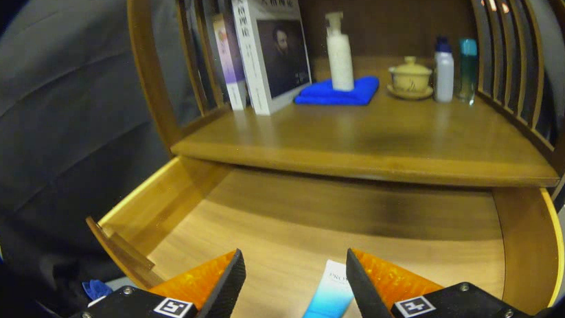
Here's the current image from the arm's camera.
How far is the folded blue cloth located at 340,97 from where the picture was taken?
[A] 71.4 cm [B] 136.0 cm [C] 37.5 cm [D] 19.7 cm
C
In this picture, how far from the camera is the blue-and-white tube located at 324,303?
[A] 18.1 cm [B] 10.3 cm
A
What's the 3D distance the blue-and-white tube located at 324,303 to the folded blue cloth located at 340,97?
[A] 25.5 cm [B] 35.7 cm
B
